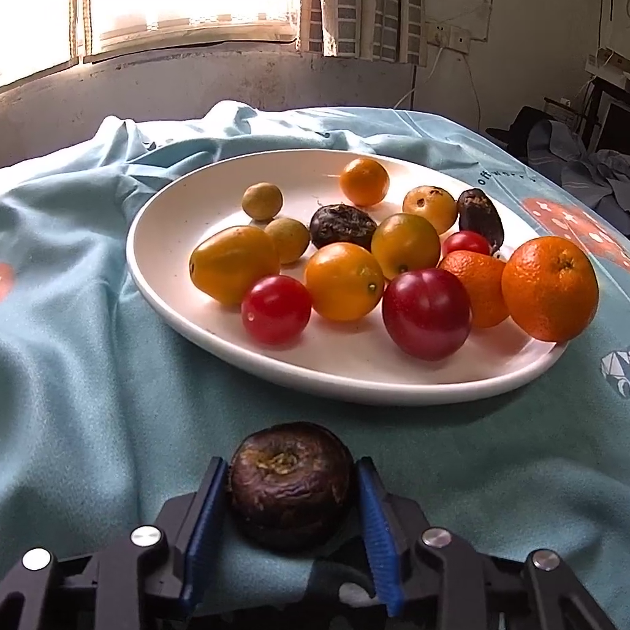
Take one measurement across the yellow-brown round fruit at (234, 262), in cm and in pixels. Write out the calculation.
Actual size ~ 3.9 cm
Edge pixels: (200, 290), (268, 235)
Size in pixels = sqrt((268 - 200)**2 + (290 - 235)**2) = 87 px
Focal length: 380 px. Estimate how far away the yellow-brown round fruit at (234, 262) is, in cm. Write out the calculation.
Distance from the camera = focal length * actual size / size in pixels = 380 * 3.9 / 87 = 17.0 cm
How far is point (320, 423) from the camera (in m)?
0.141
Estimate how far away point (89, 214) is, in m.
0.232
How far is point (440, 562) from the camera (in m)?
0.069
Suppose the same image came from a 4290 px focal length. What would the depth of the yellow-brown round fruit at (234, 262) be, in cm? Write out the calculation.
Distance from the camera = focal length * actual size / size in pixels = 4290 * 3.9 / 87 = 192.3 cm
